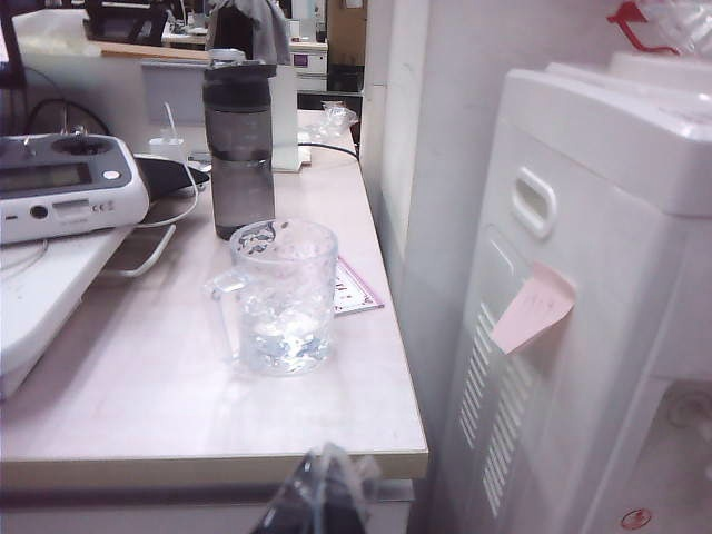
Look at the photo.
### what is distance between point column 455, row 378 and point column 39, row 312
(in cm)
46.2cm

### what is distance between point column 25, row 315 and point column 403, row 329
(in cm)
41.7cm

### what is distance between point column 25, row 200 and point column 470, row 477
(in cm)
52.3cm

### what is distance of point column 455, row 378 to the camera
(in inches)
25.2in

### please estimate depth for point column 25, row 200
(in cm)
40.5cm

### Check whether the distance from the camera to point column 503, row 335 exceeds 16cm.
Yes

